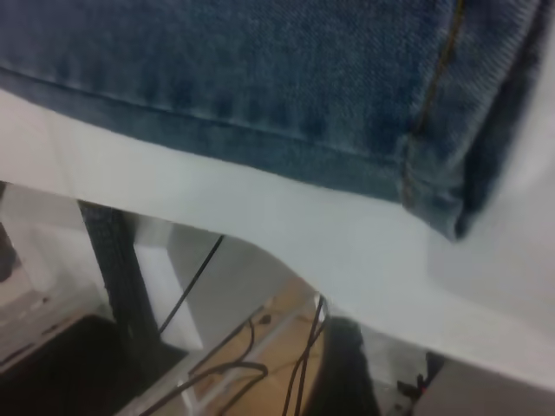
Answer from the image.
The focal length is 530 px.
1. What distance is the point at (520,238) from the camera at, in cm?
14
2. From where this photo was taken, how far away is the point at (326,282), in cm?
20
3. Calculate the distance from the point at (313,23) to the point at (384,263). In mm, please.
79
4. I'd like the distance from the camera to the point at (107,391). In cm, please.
112
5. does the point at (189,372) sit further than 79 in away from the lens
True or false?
false
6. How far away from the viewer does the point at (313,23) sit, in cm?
15
